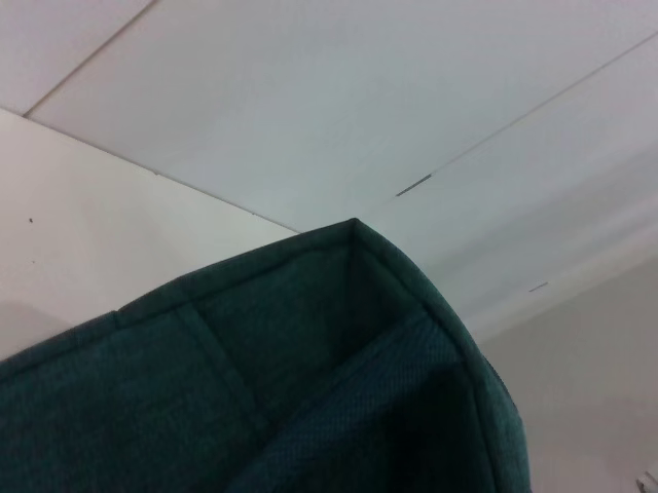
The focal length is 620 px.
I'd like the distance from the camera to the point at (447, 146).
60.6 cm
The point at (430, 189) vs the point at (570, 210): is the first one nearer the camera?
yes
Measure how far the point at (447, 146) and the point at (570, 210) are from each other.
40.6 cm
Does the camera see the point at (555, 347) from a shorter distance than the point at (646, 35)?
no
